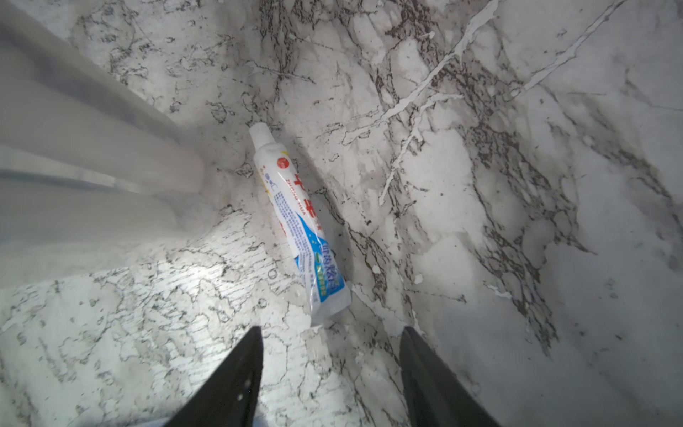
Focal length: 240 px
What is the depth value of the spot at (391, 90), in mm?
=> 146 mm or so.
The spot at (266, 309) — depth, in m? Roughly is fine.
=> The depth is 0.13 m.
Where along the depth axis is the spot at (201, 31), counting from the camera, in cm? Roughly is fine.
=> About 15 cm.
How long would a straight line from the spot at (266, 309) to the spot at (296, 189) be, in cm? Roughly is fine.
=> Estimated: 7 cm.
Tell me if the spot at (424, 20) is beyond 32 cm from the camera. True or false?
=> False.
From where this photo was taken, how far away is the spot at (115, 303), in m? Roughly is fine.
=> It's 0.14 m away.
